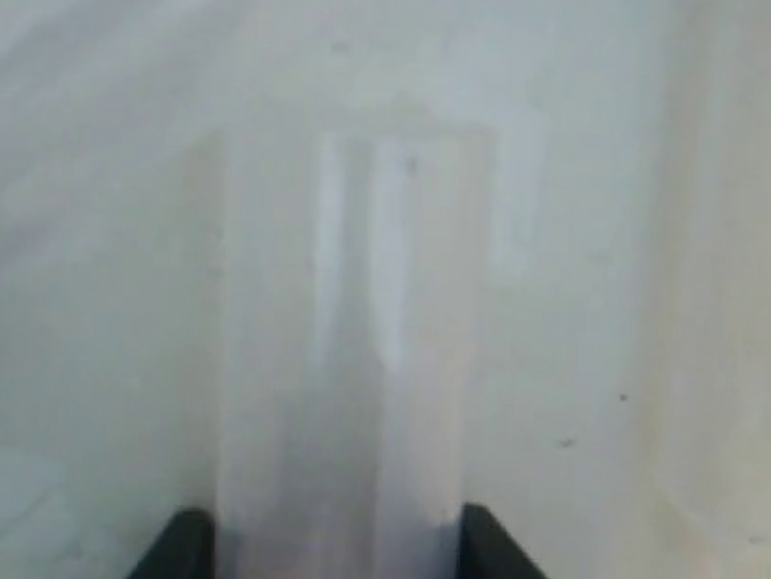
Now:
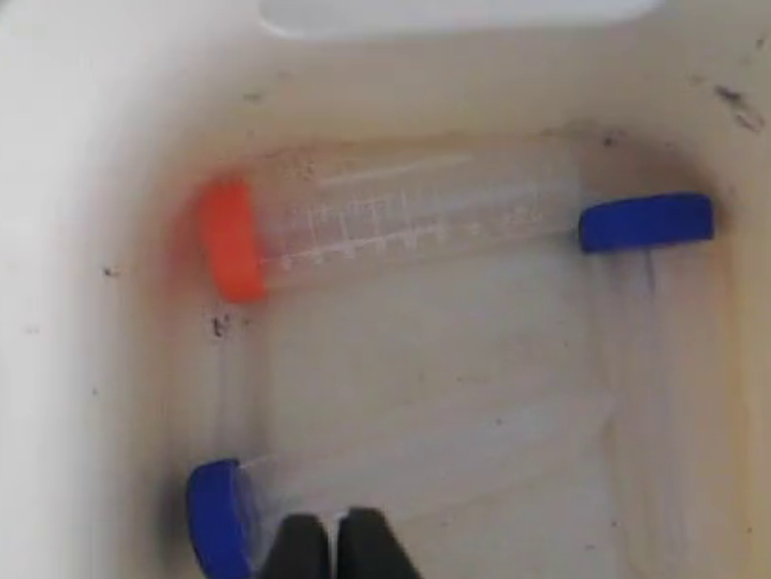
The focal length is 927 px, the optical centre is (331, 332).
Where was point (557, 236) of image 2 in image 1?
out of view
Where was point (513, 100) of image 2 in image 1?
out of view
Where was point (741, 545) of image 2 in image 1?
out of view
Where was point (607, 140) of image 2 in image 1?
out of view
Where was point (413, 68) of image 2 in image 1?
out of view
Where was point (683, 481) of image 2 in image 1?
out of view
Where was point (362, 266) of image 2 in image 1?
out of view
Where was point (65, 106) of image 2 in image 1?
out of view
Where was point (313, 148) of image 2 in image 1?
out of view
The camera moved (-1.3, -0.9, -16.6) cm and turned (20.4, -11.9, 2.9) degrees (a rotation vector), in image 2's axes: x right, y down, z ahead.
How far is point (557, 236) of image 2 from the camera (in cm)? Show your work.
Match in image 1: out of view, so can't triangulate
Depth ≈ 27.4 cm
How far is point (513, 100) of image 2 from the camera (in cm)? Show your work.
Match in image 1: out of view, so can't triangulate
Depth ≈ 24.4 cm
